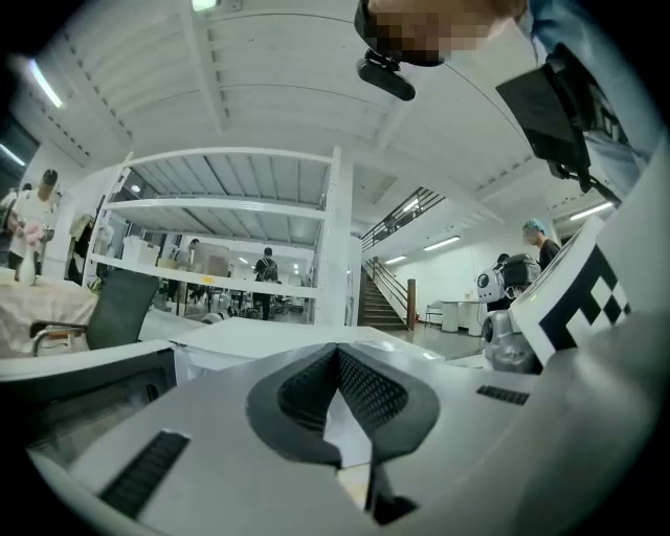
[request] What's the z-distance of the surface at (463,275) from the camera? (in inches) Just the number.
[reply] 125.8
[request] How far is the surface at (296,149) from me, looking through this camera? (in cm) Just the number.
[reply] 148.4
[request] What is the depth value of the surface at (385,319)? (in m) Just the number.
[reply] 3.573
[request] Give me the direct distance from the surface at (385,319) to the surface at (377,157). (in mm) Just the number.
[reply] 3284
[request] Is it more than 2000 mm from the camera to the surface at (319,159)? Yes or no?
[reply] no
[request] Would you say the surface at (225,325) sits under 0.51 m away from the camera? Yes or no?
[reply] yes
